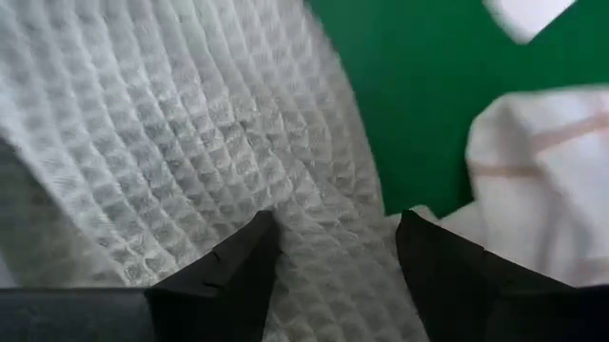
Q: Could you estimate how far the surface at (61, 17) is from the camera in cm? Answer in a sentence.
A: Relative to the camera, the surface at (61, 17) sits at a depth of 9.7 cm.
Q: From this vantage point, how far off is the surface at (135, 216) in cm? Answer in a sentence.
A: The surface at (135, 216) sits 10.0 cm from the camera.
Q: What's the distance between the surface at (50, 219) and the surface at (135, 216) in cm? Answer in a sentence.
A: The Euclidean distance from the surface at (50, 219) to the surface at (135, 216) measures 4.1 cm.
